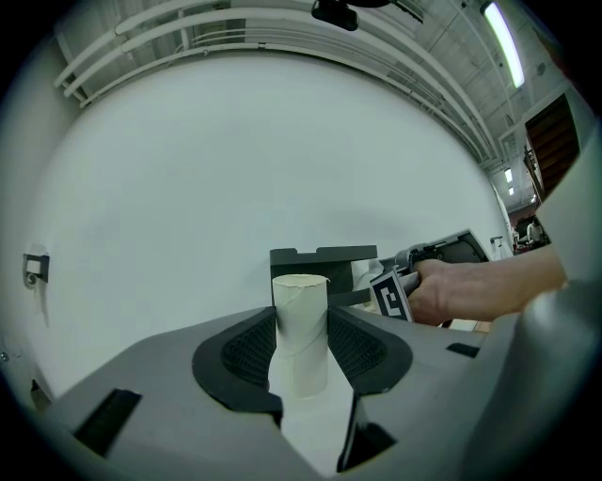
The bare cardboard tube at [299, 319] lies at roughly 3.9 inches from the camera.
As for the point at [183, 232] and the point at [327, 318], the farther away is the point at [183, 232].
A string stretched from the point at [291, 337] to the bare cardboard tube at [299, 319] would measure 0.8 inches.
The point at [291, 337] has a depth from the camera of 3.9 inches.
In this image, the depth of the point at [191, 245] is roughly 9.2 inches.
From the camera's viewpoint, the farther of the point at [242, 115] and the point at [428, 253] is the point at [242, 115].
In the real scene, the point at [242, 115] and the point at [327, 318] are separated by 20.8 inches, point to point.
